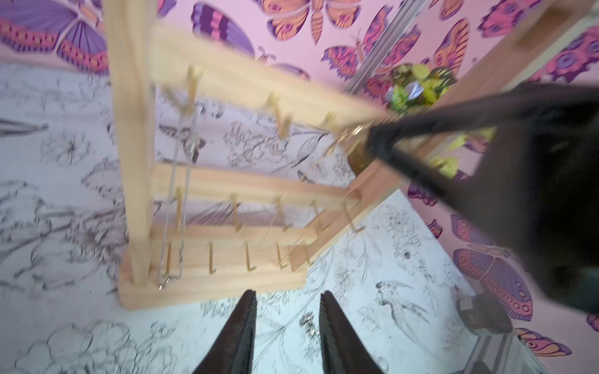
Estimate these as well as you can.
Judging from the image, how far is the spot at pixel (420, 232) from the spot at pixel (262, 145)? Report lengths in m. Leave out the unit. 0.481
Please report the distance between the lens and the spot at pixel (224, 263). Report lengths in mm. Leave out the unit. 288
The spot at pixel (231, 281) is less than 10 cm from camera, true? no
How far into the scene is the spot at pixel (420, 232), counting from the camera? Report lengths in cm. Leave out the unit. 57.8
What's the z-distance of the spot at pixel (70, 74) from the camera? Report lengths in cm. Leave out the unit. 36.5
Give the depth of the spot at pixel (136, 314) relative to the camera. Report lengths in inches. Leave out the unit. 9.3
